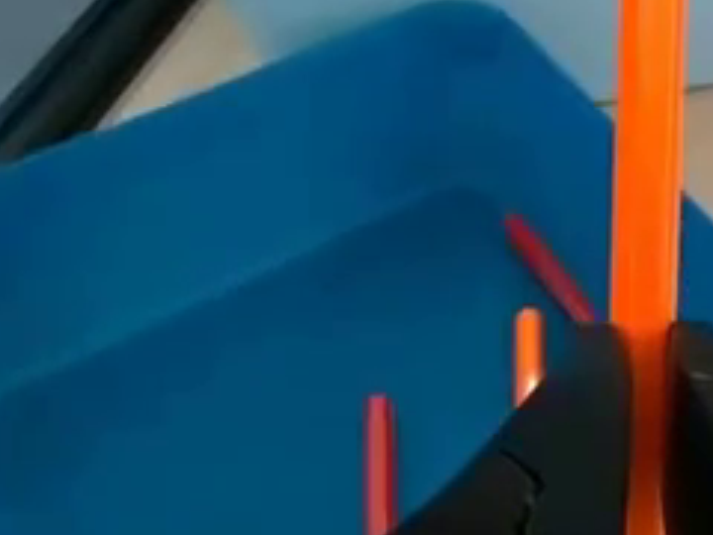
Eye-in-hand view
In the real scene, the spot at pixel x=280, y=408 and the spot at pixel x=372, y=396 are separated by 2.5 centimeters, point to point.
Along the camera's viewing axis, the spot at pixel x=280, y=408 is 27.7 centimeters out.
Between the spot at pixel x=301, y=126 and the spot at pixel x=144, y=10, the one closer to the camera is the spot at pixel x=301, y=126.
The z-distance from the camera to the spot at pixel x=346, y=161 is 29.7 centimeters.
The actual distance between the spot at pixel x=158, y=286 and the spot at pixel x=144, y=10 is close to 12.4 centimeters.
